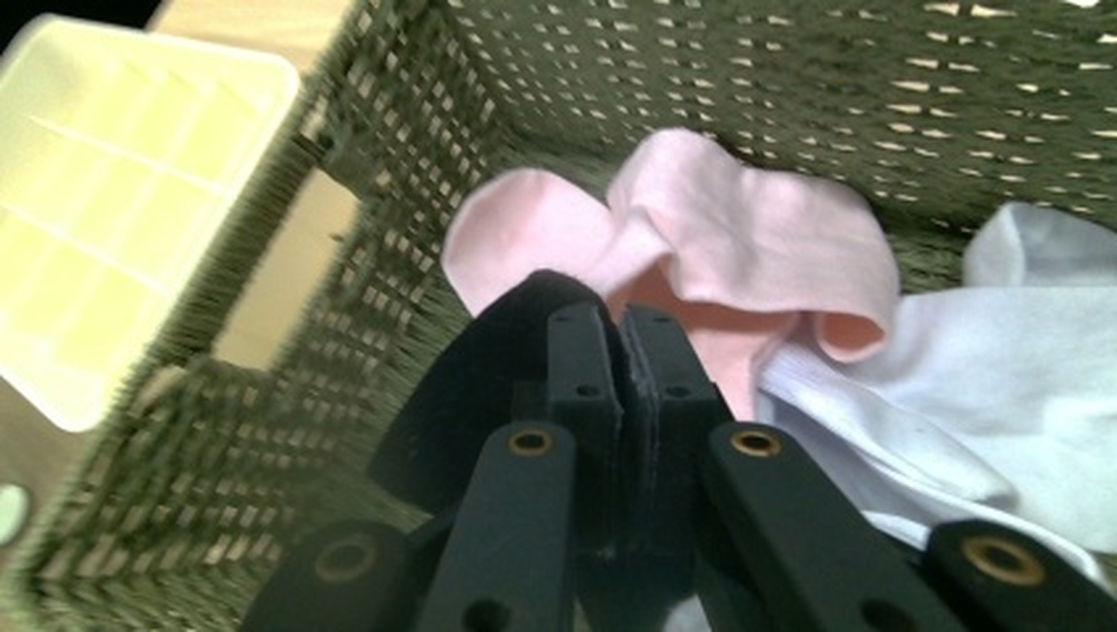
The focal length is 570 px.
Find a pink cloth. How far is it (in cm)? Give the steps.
Position in the image: (733, 243)
Edge pixels: (491, 182), (883, 337)
Apparent size = √((883 − 491)² + (337 − 182)²) = 422 px
Actual size ≈ 16.9 cm
Distance = focal length × actual size ÷ apparent size = 570 × 16.9 ÷ 422 = 22.8 cm
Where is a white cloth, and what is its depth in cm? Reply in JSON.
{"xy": [970, 414], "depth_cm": 17.9}
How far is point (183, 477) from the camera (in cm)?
20.8
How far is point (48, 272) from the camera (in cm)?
35.2
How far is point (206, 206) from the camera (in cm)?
35.9
